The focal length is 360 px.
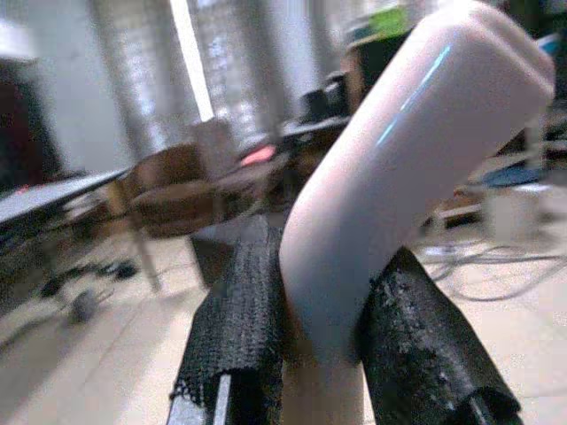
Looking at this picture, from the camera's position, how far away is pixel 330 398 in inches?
3.11

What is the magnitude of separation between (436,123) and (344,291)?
0.113 feet

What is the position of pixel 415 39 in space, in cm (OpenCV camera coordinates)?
(2.4, -3.1, 6.6)

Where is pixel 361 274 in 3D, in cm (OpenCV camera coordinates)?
(1.4, 1.2, 6.8)

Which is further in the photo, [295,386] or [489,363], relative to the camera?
[295,386]

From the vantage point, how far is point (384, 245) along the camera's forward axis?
66mm

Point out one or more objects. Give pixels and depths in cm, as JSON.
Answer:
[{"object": "pinkish-white dustpan handle", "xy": [399, 178], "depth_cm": 6.3}]

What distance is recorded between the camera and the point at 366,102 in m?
0.07

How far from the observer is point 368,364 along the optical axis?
0.07 meters

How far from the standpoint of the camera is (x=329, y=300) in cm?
7.0

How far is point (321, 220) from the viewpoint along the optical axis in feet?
0.22

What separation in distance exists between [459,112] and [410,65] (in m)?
0.01

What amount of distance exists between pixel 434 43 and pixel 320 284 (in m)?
0.05

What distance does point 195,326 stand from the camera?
0.06 metres

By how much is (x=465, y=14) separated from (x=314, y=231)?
4.6 cm

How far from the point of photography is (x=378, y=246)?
66mm
